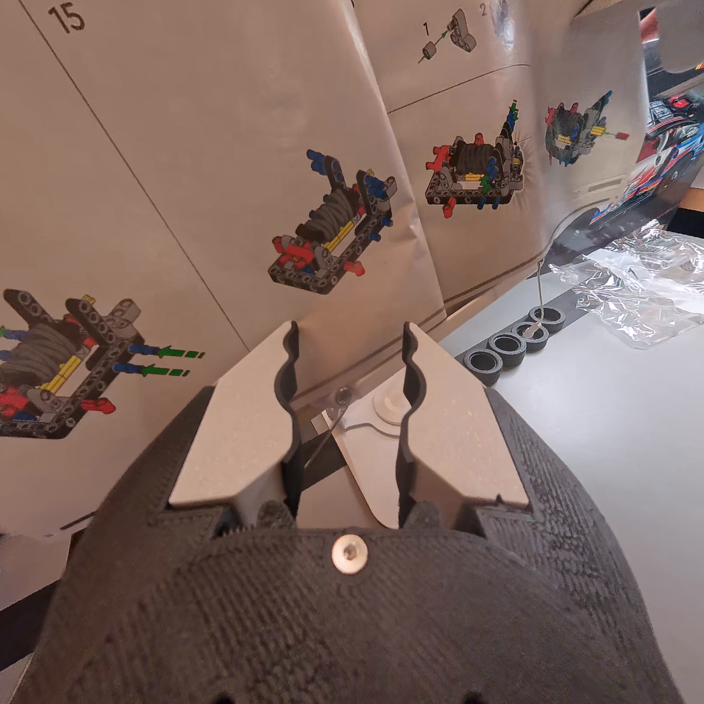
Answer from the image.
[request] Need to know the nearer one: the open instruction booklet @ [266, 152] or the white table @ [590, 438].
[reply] The open instruction booklet.
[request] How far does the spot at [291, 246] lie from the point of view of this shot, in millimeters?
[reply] I'd estimate 140 millimeters.
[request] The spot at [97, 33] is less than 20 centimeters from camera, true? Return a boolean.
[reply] true
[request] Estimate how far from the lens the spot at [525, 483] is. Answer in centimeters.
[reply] I'd say 6.6 centimeters.
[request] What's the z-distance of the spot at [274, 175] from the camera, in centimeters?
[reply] It's 12.9 centimeters away.
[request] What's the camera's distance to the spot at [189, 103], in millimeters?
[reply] 111 millimeters or so.
